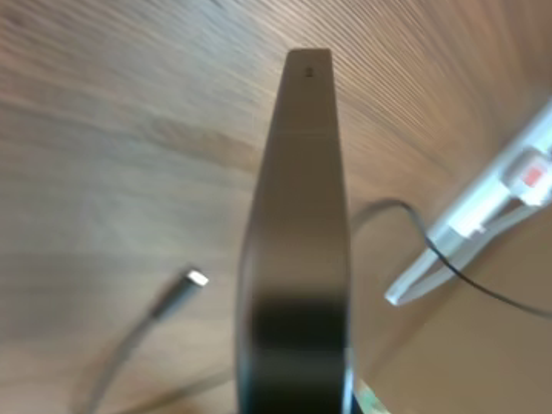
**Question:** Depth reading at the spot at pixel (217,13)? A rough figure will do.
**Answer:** Its depth is about 19 cm.

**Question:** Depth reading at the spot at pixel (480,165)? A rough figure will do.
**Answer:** Its depth is about 50 cm.

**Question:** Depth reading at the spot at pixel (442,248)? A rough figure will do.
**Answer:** Its depth is about 56 cm.

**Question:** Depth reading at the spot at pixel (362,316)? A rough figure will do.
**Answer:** Its depth is about 63 cm.

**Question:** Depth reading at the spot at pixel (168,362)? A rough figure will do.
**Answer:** Its depth is about 37 cm.

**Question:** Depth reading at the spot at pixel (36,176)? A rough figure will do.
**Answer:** Its depth is about 19 cm.

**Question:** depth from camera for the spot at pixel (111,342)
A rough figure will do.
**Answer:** Maybe 30 cm.

